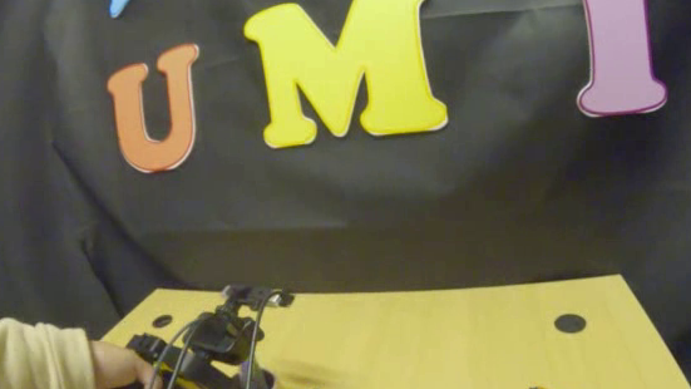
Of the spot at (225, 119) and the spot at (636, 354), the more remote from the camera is the spot at (225, 119).
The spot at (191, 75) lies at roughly 82.4 cm from the camera.
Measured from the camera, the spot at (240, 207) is 84.3 cm away.
